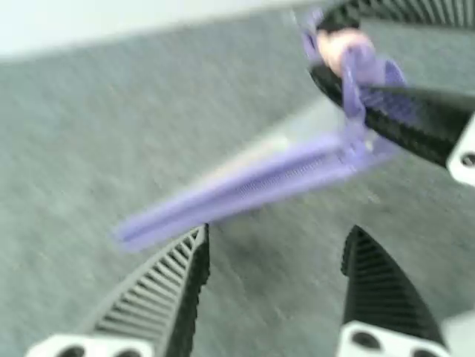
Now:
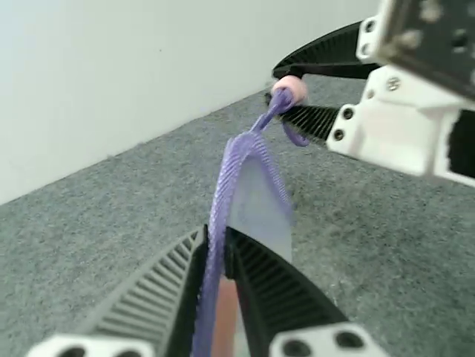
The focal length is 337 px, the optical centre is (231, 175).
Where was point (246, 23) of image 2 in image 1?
out of view
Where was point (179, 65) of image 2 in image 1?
out of view
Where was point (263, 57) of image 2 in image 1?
out of view
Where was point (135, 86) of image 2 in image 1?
out of view
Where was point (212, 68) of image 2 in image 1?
out of view
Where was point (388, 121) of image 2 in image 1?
out of view
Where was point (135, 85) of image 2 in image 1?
out of view
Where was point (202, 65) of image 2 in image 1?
out of view
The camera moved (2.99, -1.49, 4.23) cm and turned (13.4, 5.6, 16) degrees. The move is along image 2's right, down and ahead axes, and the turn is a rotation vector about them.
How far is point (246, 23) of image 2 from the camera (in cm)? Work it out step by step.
Match in image 1: out of view, so can't triangulate
Estimated depth ≈ 53.5 cm
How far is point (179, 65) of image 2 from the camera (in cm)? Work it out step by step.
Match in image 1: out of view, so can't triangulate
Estimated depth ≈ 50.5 cm
